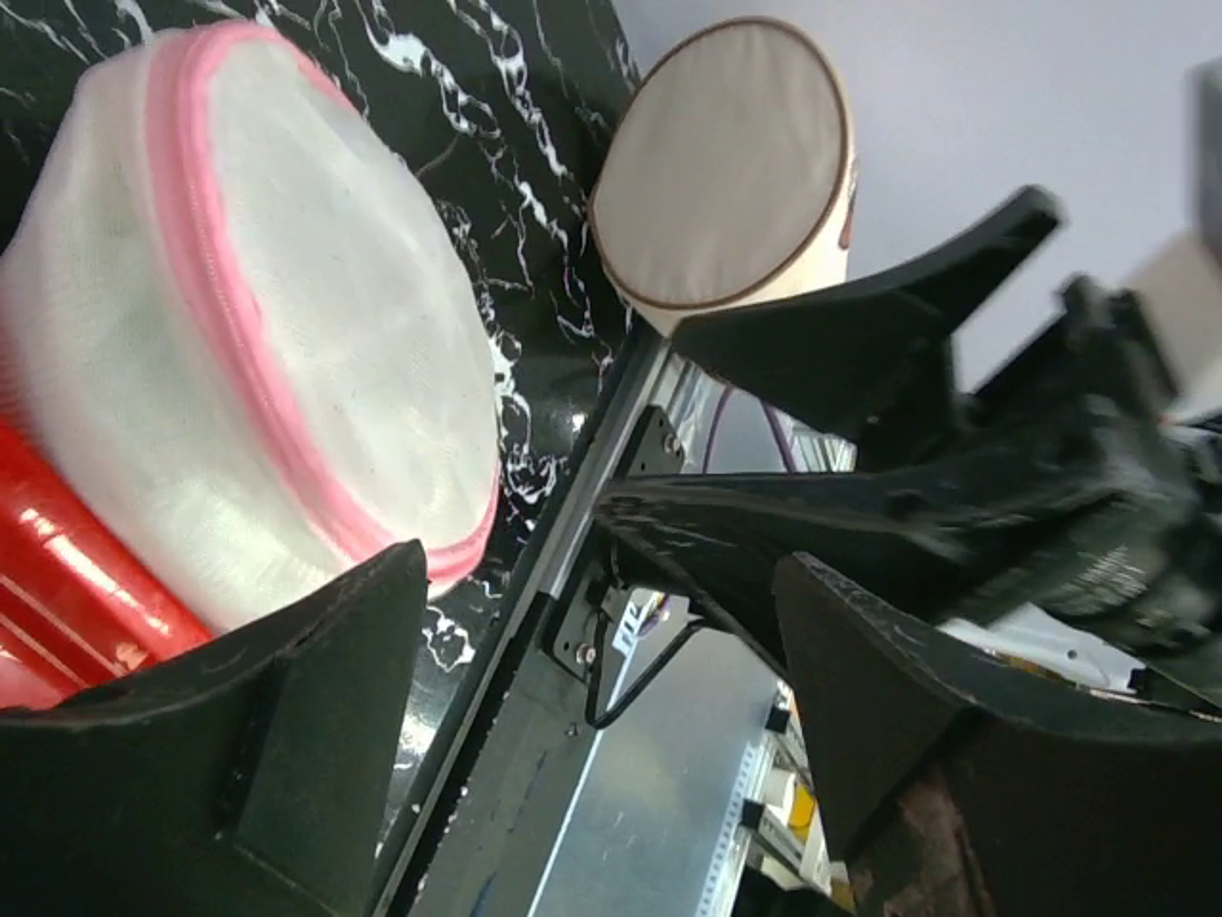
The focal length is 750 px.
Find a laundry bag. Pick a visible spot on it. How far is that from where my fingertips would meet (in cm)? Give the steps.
Where the fingertips would meet: pixel (604, 562), depth ≈ 14.9 cm
Laundry bag: pixel (728, 182), depth ≈ 40.6 cm
Forward = object depth - fingertip depth = 40.6 - 14.9 = 25.7 cm
Right of the fingertips ≈ 6.5 cm
Down from the fingertips ≈ -17.4 cm
Total distance = √(forward² + right² + down²) = √(25.7² + 6.5² + (-17.4)²) = 31.7 cm
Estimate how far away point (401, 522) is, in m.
0.199
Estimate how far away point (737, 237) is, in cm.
40.2
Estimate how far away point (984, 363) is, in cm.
68.4
